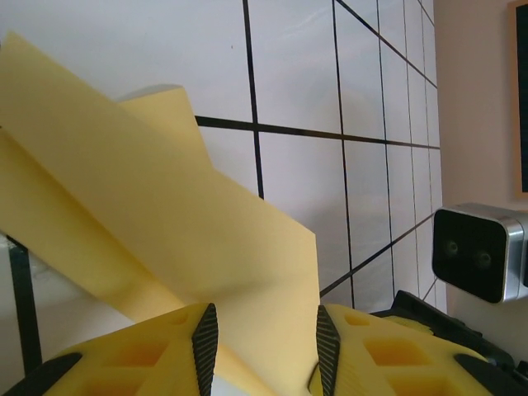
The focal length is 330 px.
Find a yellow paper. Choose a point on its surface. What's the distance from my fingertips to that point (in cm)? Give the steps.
Where the fingertips would meet: at (267, 318), depth ≈ 9.4 cm
Yellow paper: at (101, 150), depth ≈ 9.2 cm
Ahead = object depth - fingertip depth = 9.2 - 9.4 = -0.2 cm
Right of the fingertips ≈ -4.7 cm
Down from the fingertips ≈ -4.8 cm
Total distance = √(ahead² + right² + down²) = √((-0.2)² + (-4.7)² + (-4.8)²) = 6.7 cm
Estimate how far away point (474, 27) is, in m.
0.56
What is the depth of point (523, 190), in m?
0.54
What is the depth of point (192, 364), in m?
0.07
